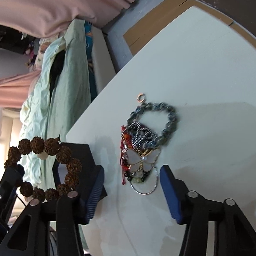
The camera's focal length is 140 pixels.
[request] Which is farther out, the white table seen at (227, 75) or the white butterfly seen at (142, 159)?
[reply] the white butterfly
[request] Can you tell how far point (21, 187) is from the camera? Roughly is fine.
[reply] 107 mm
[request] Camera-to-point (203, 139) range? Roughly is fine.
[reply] 112 mm
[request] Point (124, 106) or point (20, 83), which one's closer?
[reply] point (124, 106)
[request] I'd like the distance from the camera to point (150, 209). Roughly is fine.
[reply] 143 mm
